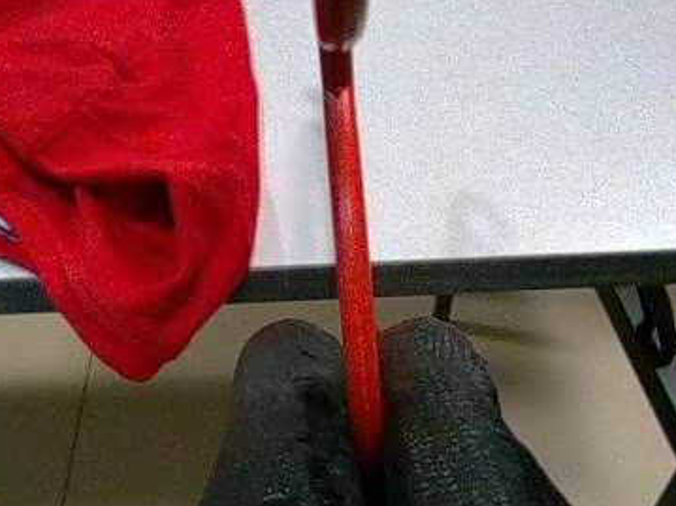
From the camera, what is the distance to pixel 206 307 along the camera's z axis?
0.24 metres

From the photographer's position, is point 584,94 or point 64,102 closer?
point 64,102

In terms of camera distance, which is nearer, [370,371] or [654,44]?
[370,371]

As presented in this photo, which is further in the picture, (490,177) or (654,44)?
(654,44)

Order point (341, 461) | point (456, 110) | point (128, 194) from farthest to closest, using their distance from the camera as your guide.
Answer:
point (456, 110) → point (128, 194) → point (341, 461)

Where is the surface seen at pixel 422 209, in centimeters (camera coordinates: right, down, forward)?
(3.1, -1.5, 28.0)

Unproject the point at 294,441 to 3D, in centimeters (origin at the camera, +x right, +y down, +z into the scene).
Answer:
(-0.4, 1.7, 6.6)

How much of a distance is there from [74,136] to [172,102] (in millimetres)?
41

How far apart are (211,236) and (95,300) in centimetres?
4.1

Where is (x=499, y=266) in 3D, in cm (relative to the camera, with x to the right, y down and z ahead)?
(5.6, 0.5, 26.6)

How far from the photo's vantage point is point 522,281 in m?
0.27

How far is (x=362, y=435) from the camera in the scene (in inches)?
2.77

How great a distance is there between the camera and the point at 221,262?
24.1 centimetres

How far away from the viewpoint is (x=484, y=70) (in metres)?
0.36

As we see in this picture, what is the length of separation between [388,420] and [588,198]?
0.24 metres

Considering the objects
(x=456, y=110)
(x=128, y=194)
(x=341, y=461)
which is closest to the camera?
(x=341, y=461)

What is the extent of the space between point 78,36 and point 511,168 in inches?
7.54

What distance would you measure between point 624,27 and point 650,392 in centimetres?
26.1

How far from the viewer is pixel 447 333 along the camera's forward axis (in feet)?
0.28

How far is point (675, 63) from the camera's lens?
36.9 cm

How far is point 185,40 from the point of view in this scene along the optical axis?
345 mm

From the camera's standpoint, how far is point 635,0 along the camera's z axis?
42.1 centimetres

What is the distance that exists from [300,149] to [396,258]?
0.230 ft
